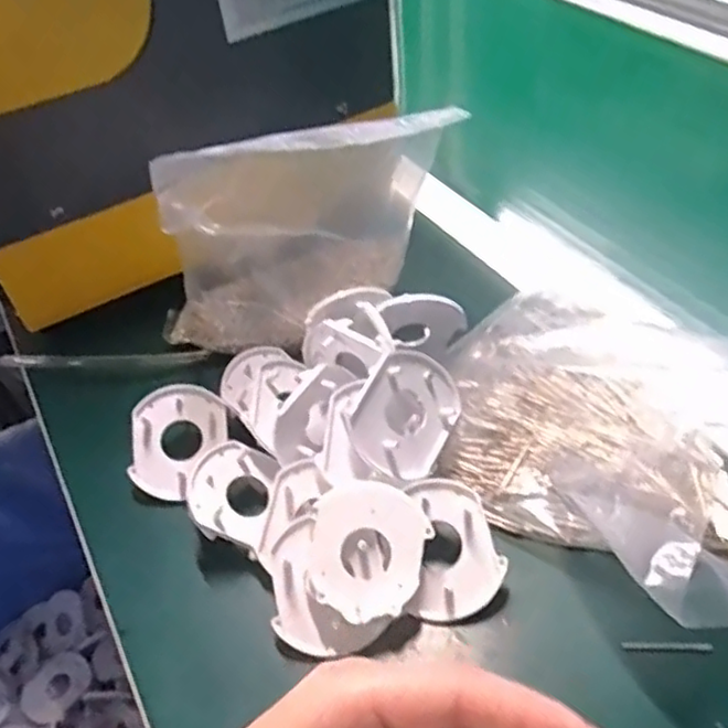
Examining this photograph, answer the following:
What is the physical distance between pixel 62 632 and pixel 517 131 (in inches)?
55.41

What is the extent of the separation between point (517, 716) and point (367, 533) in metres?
0.20

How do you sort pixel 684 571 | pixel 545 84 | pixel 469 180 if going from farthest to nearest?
pixel 469 180 > pixel 545 84 > pixel 684 571

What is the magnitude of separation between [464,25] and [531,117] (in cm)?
27.5

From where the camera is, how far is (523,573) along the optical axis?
38.3 centimetres

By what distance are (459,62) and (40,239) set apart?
1.29 m

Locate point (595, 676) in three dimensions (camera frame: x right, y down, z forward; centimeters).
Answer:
(11.1, 15.1, 34.7)

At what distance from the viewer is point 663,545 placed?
0.32m

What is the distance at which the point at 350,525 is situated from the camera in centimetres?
37.3

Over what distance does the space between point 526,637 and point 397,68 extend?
1.468 ft

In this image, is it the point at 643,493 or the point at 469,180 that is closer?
the point at 643,493

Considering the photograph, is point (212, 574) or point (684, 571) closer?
point (684, 571)

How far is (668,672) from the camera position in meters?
0.34

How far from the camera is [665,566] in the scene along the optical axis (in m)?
0.32

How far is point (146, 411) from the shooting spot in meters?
0.45

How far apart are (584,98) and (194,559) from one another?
4.984 feet

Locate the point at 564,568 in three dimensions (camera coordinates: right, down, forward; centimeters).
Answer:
(10.7, 11.0, 38.6)

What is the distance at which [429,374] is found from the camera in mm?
411

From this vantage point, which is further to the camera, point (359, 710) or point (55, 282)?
point (55, 282)

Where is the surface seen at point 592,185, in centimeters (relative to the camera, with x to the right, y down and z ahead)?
(56.0, -43.6, 176.1)

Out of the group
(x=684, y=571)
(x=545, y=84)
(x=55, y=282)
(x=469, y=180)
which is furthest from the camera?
(x=469, y=180)

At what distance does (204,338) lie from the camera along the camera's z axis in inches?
20.53

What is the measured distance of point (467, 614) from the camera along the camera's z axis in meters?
0.37
